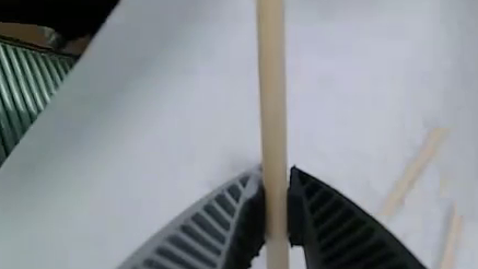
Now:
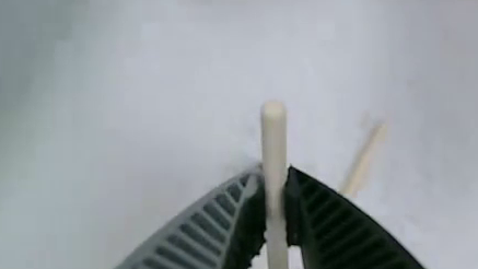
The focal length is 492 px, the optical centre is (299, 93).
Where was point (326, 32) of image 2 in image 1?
[395, 46]
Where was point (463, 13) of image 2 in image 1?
out of view
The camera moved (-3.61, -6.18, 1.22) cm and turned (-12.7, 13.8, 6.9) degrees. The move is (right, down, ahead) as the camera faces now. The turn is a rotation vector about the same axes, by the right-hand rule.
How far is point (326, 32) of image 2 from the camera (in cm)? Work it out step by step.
Same point in image 1: (395, 46)
Lens distortion: small
With the camera's turn undone = (395, 46) rotated by (12.7, -13.8, -6.9) degrees = (264, -71)
Parallax in y = -71 - 32 = -103 px
Pixels from centre = -71 - 93 = -164 px
Depth = (focal length · move down - pixels from centre · move ahead) / parallax = (492 · (-6.18) - (-164) · 1.22) / (-103) = (-3040.56 - (-200.08)) / (-103) = -2840.48 / (-103) = 27.6 cm
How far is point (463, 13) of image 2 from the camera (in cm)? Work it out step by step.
Same point in image 1: out of view, so can't triangulate
Depth by eye ≈ 25.0 cm
